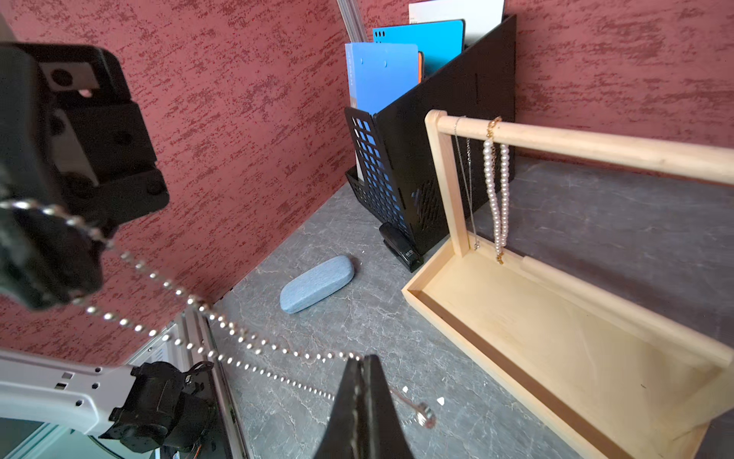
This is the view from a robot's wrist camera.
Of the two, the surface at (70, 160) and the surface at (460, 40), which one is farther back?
surface at (460, 40)
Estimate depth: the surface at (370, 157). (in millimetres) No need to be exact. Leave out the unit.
404
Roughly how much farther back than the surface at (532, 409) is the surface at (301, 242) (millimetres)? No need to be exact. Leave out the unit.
374
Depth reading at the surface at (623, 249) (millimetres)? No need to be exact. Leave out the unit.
366
